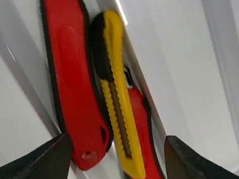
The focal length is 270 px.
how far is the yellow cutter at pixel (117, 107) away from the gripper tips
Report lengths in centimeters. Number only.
5.5
